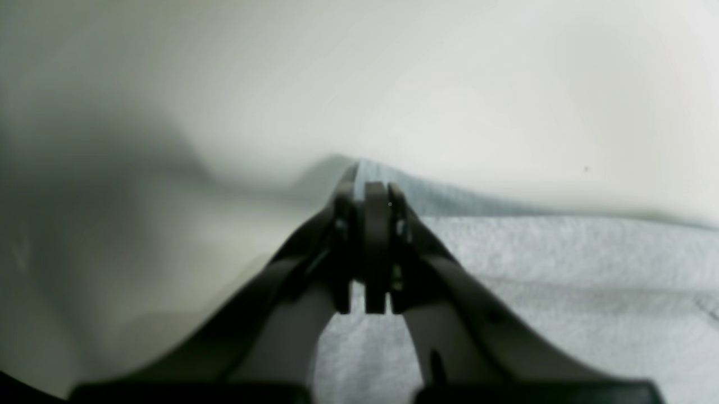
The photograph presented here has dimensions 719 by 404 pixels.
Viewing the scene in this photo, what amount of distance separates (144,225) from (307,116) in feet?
0.520

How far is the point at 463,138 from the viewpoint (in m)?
0.259

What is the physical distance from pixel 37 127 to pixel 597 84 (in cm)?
48.1

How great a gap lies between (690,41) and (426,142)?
0.914 feet

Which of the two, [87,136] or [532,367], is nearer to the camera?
[532,367]

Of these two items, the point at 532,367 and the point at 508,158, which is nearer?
the point at 532,367

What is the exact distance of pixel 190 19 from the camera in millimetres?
269

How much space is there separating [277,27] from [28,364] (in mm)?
333

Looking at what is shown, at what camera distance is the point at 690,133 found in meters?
0.272

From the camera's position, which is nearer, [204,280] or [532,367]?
[532,367]

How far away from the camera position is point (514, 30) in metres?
0.274

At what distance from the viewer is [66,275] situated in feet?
0.767

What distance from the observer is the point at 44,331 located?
0.745 feet

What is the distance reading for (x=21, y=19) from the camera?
261 mm

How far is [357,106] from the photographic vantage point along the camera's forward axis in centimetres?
26.1

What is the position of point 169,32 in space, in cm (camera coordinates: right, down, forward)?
(-17.3, -15.3, 26.7)

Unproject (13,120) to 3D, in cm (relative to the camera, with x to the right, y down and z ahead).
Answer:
(-28.9, -6.9, 24.3)

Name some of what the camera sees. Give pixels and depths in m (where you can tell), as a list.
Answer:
- bench [449,84]: 0.266 m
- T-shirt [562,269]
